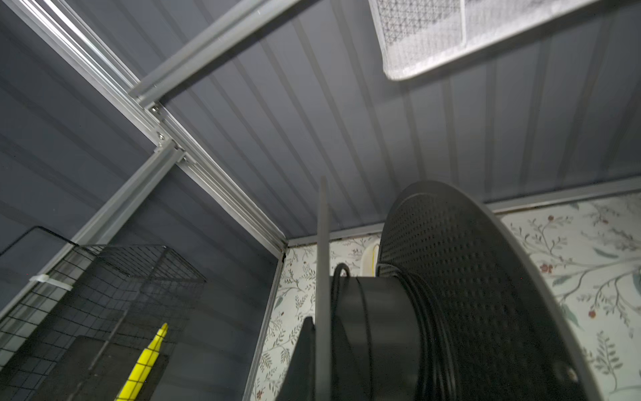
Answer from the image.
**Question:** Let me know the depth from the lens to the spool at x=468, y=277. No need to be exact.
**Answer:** 4 inches

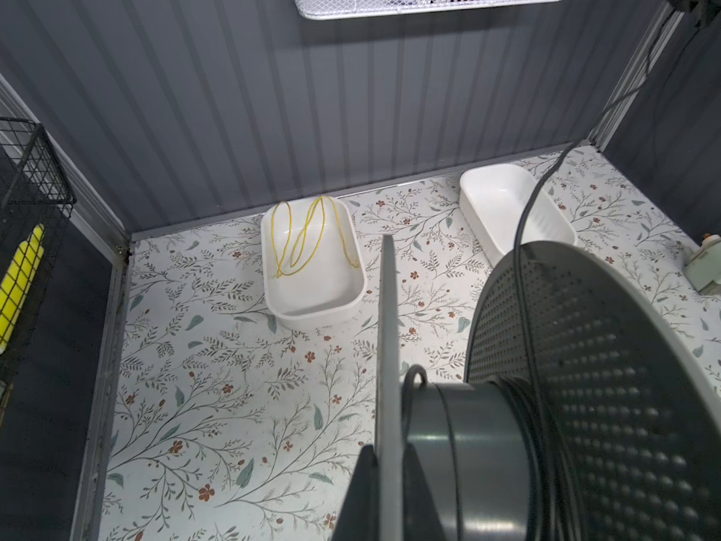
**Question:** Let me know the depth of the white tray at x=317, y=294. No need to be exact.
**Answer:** 24 inches

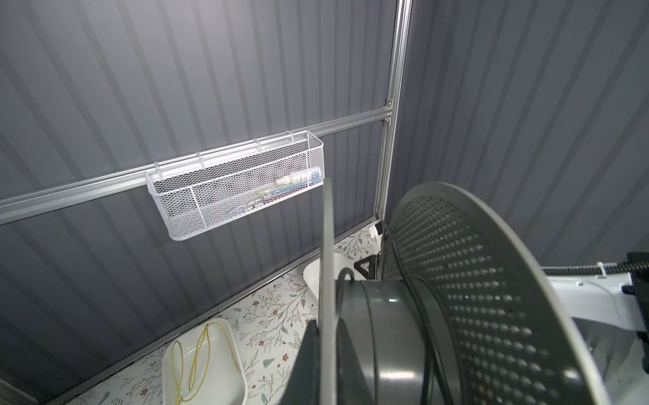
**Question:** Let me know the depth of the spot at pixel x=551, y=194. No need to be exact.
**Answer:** 22 inches

